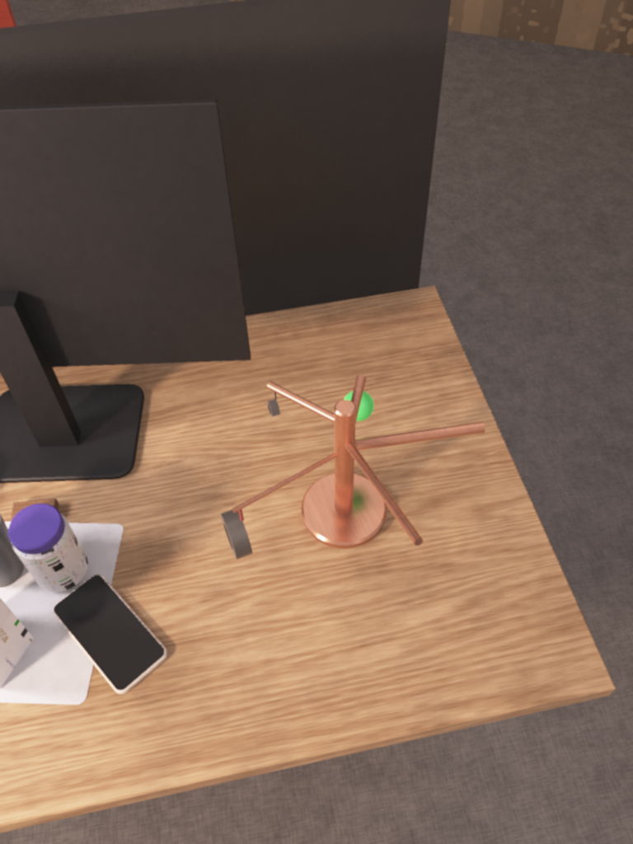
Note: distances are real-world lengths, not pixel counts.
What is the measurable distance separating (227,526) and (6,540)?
0.280 m

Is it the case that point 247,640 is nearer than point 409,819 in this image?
Yes

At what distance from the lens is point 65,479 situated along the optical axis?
1039 mm

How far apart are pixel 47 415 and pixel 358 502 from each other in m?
0.435

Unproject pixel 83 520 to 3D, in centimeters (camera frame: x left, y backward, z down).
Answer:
(31.1, -100.5, 13.2)

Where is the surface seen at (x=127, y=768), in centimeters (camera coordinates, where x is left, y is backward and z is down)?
(20.5, -81.3, 37.5)

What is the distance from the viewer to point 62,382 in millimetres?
1157

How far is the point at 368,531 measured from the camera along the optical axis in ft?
3.181

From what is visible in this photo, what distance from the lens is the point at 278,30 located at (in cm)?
99.6

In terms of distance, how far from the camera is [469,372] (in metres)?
1.151

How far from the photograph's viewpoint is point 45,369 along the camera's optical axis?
3.120ft

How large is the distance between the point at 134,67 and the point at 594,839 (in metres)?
1.606

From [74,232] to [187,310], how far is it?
0.158 m

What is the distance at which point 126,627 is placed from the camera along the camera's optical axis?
0.902 meters

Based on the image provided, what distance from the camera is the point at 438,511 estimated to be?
3.286 feet

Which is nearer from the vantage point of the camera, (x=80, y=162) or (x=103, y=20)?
(x=80, y=162)

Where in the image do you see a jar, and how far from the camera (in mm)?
(48, 547), 862 mm

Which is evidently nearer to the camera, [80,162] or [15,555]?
[80,162]
